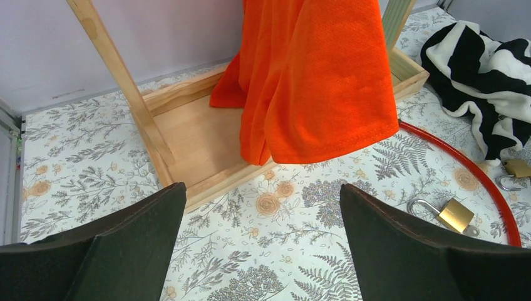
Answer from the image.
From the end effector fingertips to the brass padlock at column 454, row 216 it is 17 inches.
